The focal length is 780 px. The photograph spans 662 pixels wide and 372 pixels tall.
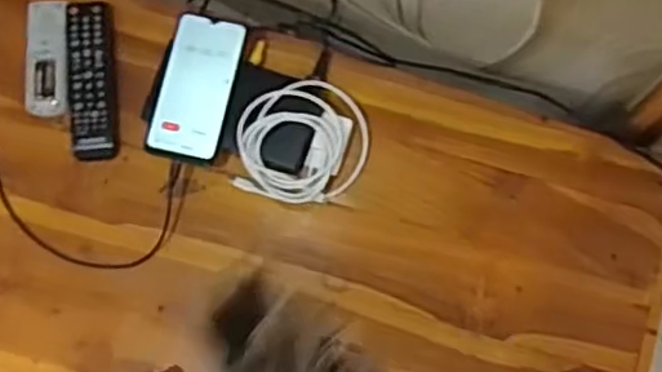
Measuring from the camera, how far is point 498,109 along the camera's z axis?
83.7 centimetres

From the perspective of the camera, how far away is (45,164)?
84.5cm

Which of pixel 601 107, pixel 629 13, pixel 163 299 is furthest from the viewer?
pixel 601 107

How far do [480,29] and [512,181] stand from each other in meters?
0.163

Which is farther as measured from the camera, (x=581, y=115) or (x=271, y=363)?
(x=581, y=115)

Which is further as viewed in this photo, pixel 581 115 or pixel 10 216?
pixel 581 115

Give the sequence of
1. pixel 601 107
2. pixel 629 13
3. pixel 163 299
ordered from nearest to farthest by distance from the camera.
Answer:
1. pixel 629 13
2. pixel 163 299
3. pixel 601 107

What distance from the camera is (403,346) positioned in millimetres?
788

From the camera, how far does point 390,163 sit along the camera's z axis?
32.42 inches

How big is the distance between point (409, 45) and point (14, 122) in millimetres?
430

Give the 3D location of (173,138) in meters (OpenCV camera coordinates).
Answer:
(-0.159, -0.048, 0.799)

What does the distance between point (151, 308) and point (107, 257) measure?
0.072 meters

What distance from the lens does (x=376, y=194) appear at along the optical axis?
822 mm

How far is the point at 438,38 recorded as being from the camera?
2.810 ft

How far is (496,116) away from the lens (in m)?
0.831

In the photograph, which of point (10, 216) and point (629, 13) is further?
point (10, 216)

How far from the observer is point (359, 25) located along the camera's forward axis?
0.856 meters

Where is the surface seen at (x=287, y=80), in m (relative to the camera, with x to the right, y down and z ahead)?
(-0.046, -0.110, 0.824)

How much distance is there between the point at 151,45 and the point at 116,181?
14.8 cm

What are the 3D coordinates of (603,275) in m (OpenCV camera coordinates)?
(0.279, 0.092, 0.790)

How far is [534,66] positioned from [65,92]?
499mm

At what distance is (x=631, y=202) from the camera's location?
2.648 ft

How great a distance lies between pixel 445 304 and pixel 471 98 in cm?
22.5
